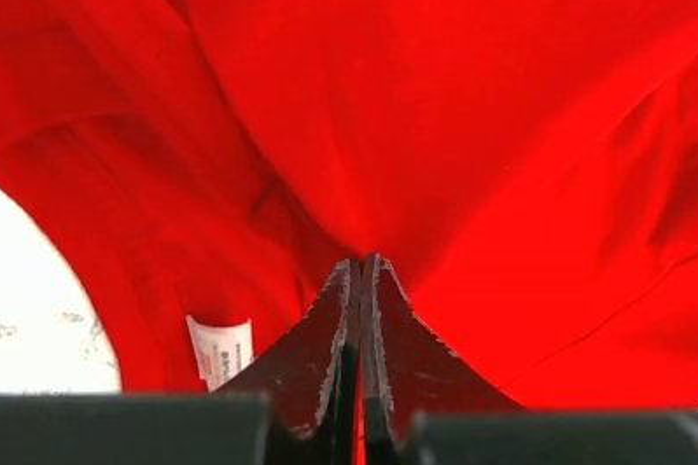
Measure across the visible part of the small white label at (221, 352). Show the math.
Real size ≈ 1.7 cm
Edges: (196, 354), (250, 351)
Size in the image = √((250 - 196)² + (354 - 351)²) = 54 px
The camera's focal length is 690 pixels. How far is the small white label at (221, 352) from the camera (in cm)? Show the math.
Depth = focal length · real size / size in the image = 690 · 1.7 / 54 = 21.7 cm
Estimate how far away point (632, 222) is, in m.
0.28
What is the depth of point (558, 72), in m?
0.22
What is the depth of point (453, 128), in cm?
21.1
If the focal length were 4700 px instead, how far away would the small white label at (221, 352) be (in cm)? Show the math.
Depth = focal length · real size / size in the image = 4700 · 1.7 / 54 = 148.0 cm
